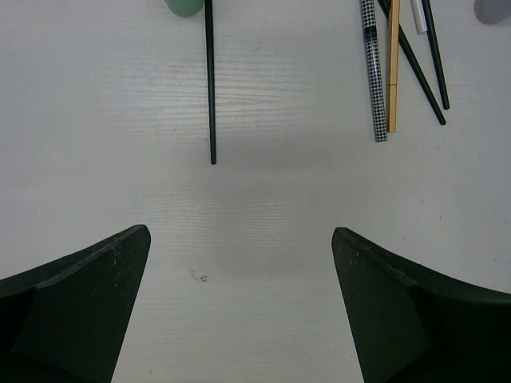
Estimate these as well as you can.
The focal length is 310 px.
### If the image is rotated 180 degrees, which side of the thin black pencil near (211, 80) does the checked pencil near (370, 72) end up on: right or left?
left

### If the column index for the checked pencil near (370, 72) were accidentally copied from the thin black pencil near (211, 80), would it be too small or too large, with columns numbered left to right?
too small

### If the tan stick near (393, 64) were moved to the opposite side of the gripper, would it then be to the right of the gripper from the camera's view?
no

### If the robot shifts sideways to the camera's left, does it go toward or away from the tan stick near (393, 64)?
away from

